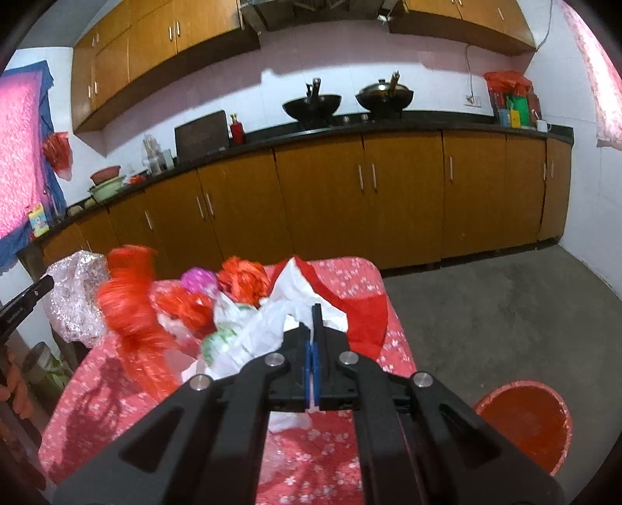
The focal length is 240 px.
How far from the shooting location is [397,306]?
1005mm

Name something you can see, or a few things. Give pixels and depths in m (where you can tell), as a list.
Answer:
- red bucket [525,424]
- pink scrap [200,280]: 0.364 m
- crumpled white sheet [295,288]: 0.154 m
- wrap [74,298]
- white-and-green bag [221,341]

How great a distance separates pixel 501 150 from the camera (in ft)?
2.70

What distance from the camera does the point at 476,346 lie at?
0.69 metres

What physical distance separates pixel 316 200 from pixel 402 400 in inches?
39.54

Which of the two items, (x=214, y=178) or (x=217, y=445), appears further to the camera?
(x=214, y=178)

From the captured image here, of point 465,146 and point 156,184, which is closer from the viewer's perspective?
point 465,146

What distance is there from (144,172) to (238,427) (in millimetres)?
2081

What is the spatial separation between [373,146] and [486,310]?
0.88 metres

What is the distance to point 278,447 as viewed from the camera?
16.5cm

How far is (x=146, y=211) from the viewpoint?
3.558 feet

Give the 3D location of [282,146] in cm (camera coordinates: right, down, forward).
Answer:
(-11.3, -45.1, 93.0)

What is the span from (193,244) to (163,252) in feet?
0.76

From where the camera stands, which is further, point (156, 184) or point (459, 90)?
point (459, 90)

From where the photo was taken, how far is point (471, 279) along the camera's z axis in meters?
1.03

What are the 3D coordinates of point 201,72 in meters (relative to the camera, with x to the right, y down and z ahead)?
(-0.760, -1.284, 1.190)

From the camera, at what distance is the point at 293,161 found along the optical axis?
3.134 ft

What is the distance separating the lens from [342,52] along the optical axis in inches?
43.97
